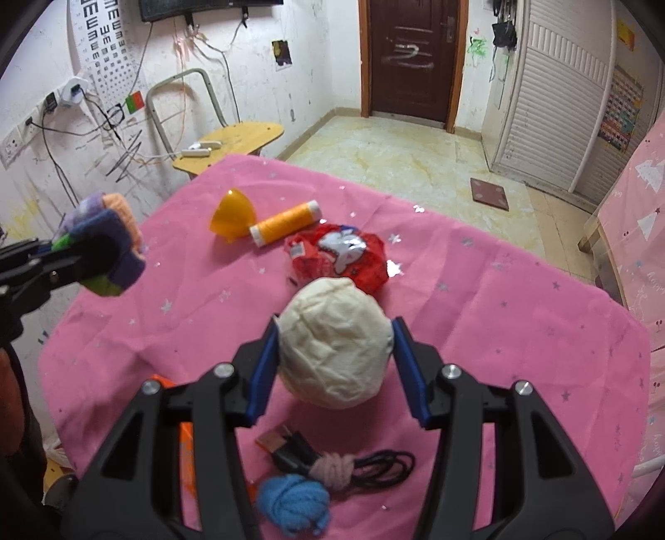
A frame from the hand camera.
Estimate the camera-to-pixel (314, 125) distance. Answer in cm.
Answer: 194.9 centimeters
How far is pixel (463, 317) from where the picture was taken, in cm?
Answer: 15.0 centimeters
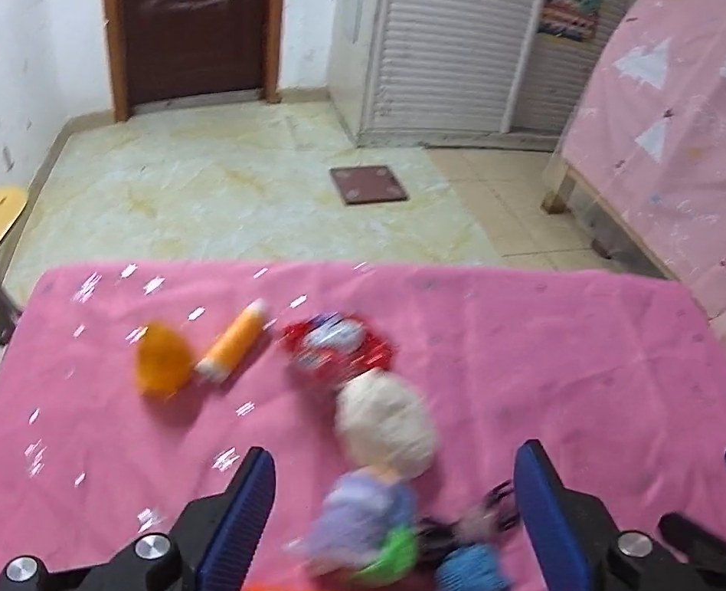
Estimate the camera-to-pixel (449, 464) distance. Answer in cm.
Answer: 24.2 centimeters
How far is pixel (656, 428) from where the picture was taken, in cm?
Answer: 27.0 centimeters
